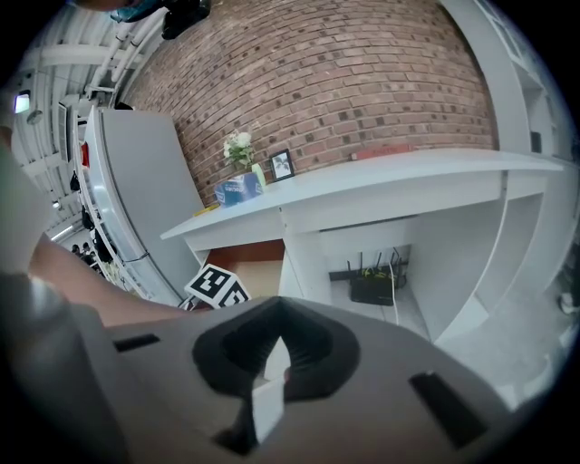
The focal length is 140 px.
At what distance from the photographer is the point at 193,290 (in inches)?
6.93

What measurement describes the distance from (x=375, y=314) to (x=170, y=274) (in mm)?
1078

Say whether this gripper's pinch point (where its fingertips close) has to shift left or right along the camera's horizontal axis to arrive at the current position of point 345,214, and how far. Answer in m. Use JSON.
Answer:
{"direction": "right", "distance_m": 0.105}

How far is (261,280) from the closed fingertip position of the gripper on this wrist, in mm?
300

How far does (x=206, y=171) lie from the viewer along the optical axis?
2.639 ft

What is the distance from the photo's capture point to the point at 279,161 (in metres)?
0.666

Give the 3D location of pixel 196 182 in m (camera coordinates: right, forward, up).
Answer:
(-0.650, 0.860, 0.353)

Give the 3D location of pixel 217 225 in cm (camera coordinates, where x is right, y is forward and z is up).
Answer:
(-15.3, 28.9, 1.4)

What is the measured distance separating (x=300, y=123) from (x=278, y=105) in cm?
15.2

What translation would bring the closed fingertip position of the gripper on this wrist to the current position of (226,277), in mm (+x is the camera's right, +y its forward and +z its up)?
(-90, 99, -22)

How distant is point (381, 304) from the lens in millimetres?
600

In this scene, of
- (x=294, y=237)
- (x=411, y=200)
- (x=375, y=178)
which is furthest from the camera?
(x=294, y=237)

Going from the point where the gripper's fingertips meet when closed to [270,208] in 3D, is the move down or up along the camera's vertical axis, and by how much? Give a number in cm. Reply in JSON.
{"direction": "up", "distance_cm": 9.2}

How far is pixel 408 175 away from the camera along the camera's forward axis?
0.110 metres

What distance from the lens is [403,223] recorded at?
1.822 ft

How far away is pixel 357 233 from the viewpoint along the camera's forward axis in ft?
2.121

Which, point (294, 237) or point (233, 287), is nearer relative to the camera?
point (233, 287)

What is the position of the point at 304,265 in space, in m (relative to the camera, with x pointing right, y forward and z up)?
(0.045, 0.339, -0.088)

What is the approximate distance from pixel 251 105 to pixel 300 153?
1.265ft

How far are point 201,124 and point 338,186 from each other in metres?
1.009

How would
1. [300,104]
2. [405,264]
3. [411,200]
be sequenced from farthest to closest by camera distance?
1. [405,264]
2. [300,104]
3. [411,200]

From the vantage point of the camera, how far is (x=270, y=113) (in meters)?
0.579

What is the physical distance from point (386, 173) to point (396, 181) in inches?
2.86

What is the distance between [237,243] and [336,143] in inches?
25.56

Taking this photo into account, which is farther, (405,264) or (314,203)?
(405,264)

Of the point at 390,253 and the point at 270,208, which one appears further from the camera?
the point at 390,253

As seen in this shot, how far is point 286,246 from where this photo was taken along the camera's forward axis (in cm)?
27.3
